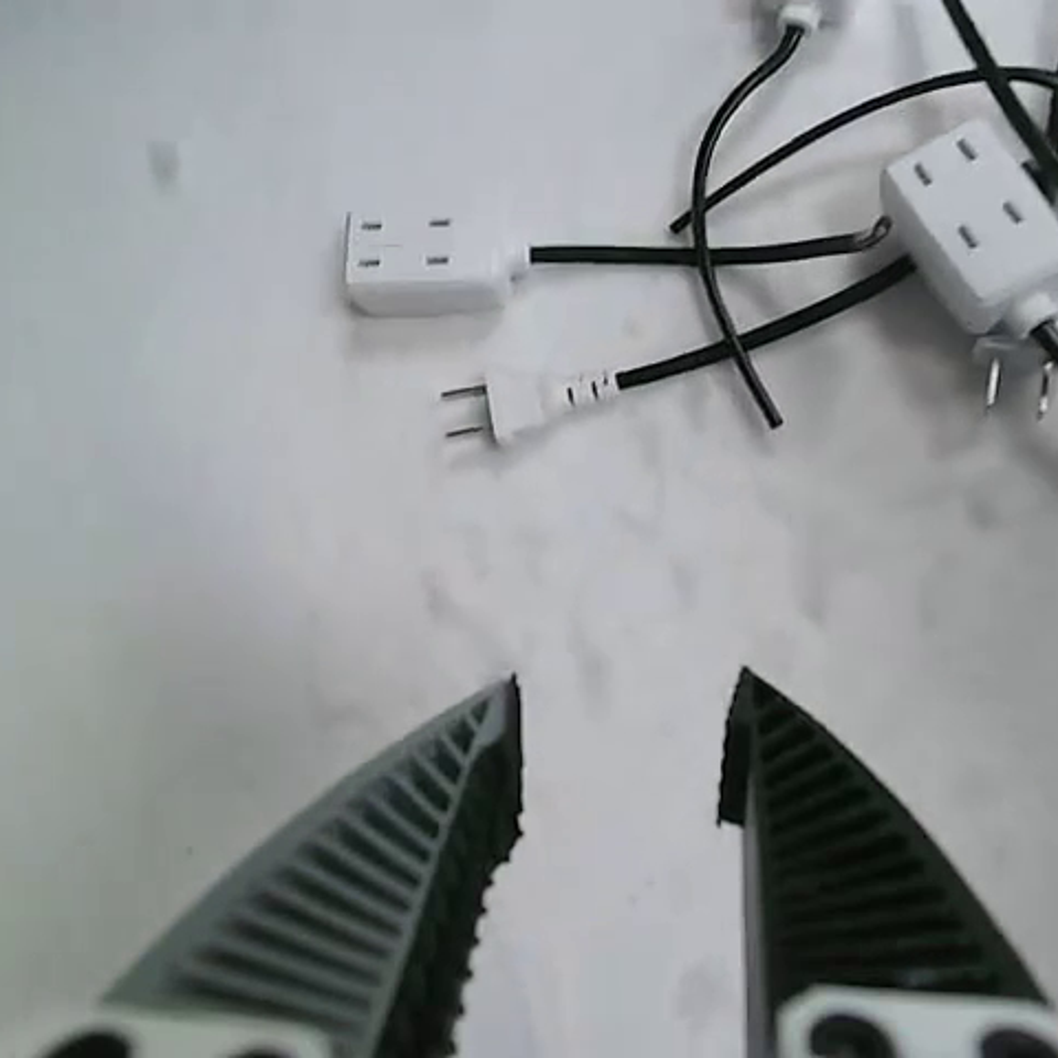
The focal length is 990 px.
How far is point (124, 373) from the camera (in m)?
0.34
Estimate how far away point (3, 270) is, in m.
0.37
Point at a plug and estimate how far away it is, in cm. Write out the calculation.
Location: (439, 263)
Edges: (347, 264), (525, 264)
Span in pixels = 525 - 347 = 178 px
Physical span: about 5.4 cm
Distance = focal length * physical span / span in pixels = 990 * 5.4 / 178 = 30.0 cm
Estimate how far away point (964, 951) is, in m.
0.08
